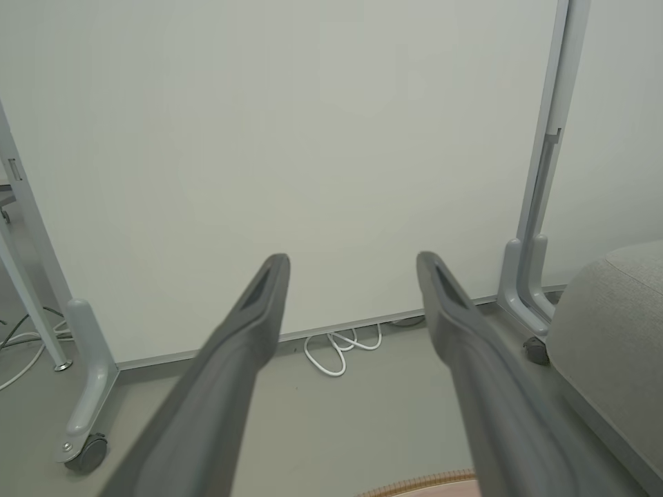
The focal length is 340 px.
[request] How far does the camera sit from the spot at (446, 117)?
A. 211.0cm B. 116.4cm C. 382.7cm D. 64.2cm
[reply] D.
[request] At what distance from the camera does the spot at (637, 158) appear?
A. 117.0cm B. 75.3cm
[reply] B.
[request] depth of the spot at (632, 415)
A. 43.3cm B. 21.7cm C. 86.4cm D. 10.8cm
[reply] A.
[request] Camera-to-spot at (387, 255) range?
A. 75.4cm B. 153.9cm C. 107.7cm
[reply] A.
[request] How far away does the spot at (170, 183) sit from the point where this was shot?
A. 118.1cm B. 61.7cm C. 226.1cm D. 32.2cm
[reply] B.
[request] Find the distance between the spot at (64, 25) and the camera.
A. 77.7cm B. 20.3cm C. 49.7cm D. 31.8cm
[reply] C.
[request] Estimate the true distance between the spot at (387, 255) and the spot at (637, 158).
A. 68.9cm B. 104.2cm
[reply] A.
